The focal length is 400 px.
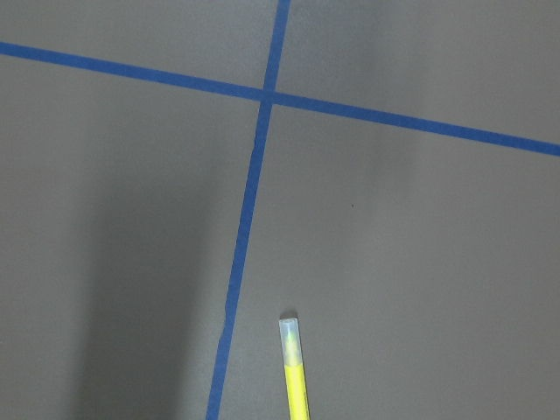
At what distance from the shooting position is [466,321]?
0.353 metres

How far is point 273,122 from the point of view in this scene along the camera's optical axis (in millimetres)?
345

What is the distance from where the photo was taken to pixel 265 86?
34.4cm

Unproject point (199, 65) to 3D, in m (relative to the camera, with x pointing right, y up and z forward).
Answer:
(-0.068, 0.121, 0.341)

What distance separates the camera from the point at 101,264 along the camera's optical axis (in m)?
0.338

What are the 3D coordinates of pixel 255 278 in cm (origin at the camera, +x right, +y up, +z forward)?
(-2.1, -6.0, 34.4)

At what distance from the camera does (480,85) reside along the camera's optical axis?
0.353 metres

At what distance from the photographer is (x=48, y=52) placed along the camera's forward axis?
0.335m

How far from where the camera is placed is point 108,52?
338 mm

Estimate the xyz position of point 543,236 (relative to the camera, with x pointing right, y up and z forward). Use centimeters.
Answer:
(23.3, -2.5, 35.6)

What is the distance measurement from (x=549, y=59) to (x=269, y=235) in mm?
292

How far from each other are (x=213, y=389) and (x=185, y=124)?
8.88 inches

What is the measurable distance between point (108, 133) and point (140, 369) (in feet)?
0.656

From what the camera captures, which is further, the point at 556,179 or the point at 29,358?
the point at 556,179

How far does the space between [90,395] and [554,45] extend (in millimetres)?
502

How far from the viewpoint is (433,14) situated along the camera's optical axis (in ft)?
1.148

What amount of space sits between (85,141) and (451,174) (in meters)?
0.314

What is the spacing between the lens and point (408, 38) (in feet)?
1.146

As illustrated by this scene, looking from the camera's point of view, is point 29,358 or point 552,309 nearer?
point 29,358

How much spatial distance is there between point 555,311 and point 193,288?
318 millimetres
